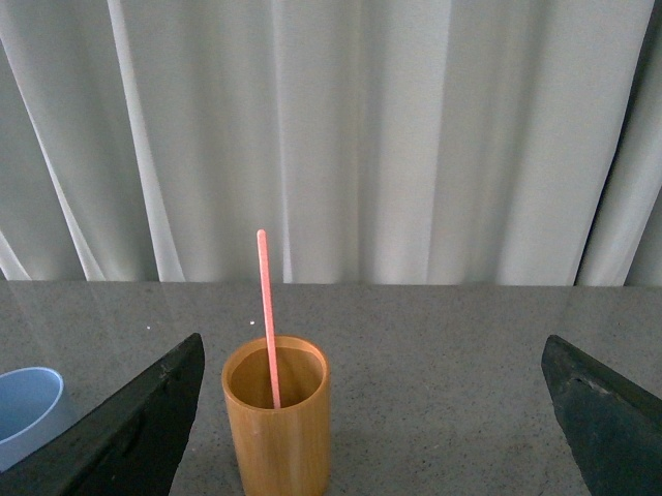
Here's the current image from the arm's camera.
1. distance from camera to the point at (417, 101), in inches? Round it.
20 inches
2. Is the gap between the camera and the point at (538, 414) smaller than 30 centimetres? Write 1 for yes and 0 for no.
0
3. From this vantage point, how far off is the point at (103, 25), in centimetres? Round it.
50 centimetres
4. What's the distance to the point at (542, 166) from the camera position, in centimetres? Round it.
55 centimetres
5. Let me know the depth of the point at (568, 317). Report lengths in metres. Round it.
0.57 metres
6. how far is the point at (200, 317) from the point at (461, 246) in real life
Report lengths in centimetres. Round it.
40 centimetres
